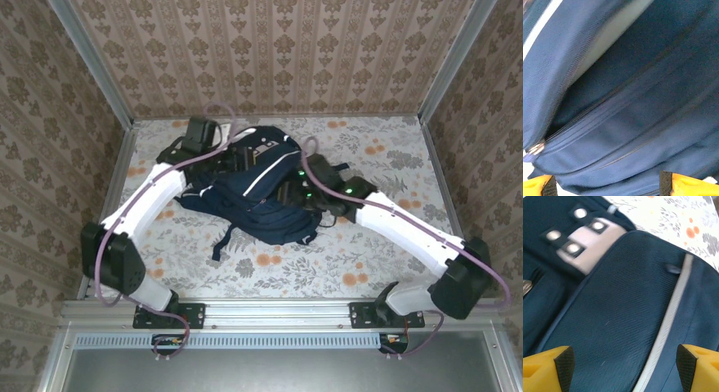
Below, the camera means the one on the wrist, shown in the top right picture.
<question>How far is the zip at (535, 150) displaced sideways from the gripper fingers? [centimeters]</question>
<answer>left by 6.0 cm</answer>
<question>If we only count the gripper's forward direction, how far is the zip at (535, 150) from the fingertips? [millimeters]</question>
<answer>59 mm</answer>
